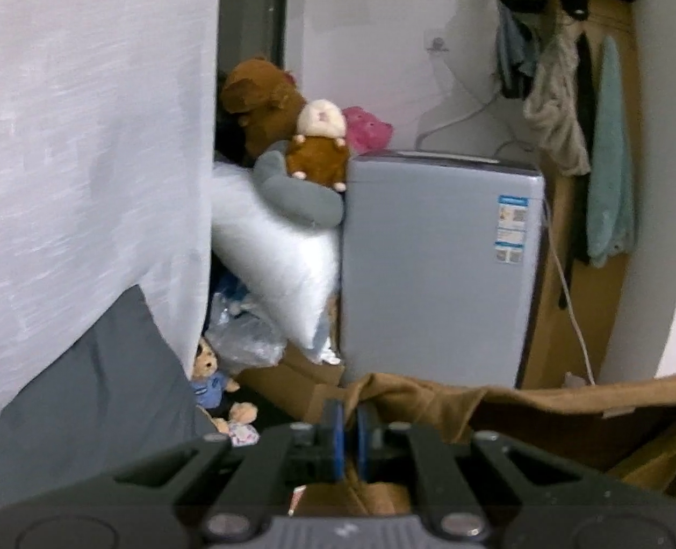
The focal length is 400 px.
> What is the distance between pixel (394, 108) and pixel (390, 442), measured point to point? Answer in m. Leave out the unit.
1.335
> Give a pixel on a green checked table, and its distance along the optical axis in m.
not in frame
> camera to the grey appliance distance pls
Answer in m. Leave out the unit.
0.883
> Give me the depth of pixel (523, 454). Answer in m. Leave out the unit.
0.080
